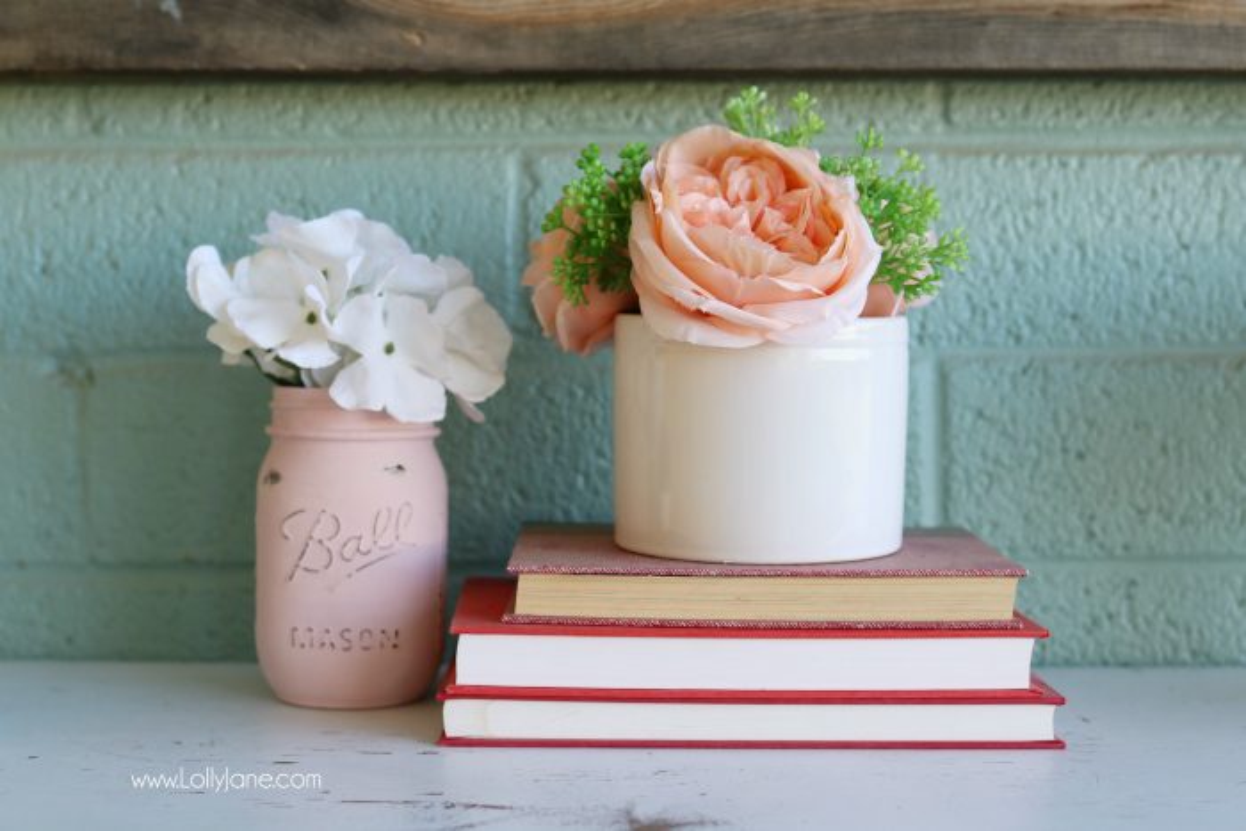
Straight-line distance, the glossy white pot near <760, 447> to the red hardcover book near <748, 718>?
Approximately 105 mm.
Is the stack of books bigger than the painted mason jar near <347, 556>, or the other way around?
The stack of books wins.
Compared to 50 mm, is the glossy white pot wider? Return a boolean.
True
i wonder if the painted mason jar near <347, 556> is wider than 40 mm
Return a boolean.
True
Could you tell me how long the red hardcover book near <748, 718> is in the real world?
235 mm, roughly.
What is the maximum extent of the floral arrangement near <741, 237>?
around 165 mm
